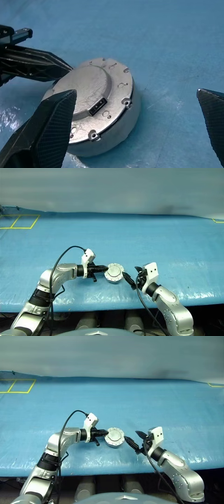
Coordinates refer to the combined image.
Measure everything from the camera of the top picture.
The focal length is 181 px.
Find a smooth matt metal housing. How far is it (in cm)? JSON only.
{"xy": [114, 134], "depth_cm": 14.0}
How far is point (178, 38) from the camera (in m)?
0.23
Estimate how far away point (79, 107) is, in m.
0.15
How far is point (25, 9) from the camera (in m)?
0.51
